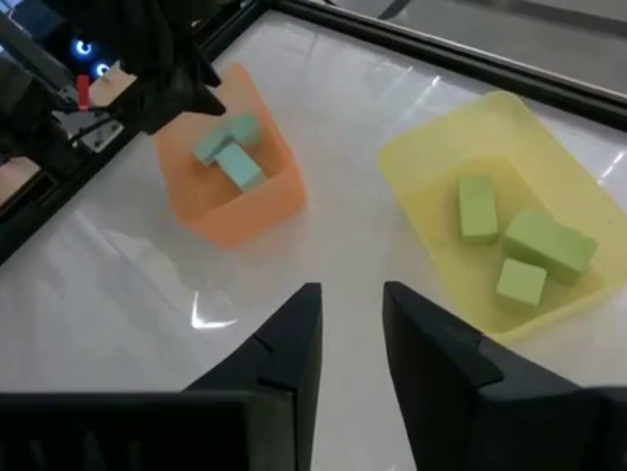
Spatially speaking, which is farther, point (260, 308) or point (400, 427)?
point (260, 308)

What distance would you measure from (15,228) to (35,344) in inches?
6.73

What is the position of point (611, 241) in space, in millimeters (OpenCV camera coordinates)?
(216, 4, 302)

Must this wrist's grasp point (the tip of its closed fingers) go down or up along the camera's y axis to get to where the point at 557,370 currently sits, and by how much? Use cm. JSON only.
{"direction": "down", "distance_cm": 8.1}

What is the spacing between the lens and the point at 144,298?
1.508 ft

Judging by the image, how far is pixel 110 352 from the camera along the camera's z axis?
0.440 meters

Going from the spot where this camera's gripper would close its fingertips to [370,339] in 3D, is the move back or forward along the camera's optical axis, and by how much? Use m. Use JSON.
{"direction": "forward", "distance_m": 0.252}

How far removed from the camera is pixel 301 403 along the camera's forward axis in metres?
0.065

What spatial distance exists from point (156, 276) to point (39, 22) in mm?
1612

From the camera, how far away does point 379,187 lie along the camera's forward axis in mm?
431

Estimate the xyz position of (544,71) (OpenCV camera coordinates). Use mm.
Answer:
(232, -165, 422)

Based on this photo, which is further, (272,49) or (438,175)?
(272,49)

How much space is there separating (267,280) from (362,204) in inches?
4.76

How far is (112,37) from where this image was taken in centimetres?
34.8

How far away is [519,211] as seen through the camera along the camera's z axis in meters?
0.370

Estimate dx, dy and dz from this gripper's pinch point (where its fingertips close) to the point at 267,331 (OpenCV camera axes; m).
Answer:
(-0.021, -0.001, -0.031)

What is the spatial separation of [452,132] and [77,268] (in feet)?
1.473

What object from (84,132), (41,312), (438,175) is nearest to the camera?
(438,175)

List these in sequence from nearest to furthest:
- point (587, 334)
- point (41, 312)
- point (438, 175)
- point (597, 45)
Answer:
point (587, 334), point (438, 175), point (41, 312), point (597, 45)

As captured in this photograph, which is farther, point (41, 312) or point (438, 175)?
point (41, 312)

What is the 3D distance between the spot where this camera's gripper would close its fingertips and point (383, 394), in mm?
256

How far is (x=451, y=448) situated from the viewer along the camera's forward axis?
6.7 cm

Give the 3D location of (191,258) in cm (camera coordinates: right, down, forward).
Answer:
(-13.3, 2.5, 46.6)

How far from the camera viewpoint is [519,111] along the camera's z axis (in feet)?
1.144

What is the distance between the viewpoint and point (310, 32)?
58.5 cm

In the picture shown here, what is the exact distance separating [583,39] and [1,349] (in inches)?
71.53

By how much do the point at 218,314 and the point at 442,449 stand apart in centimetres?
37.0
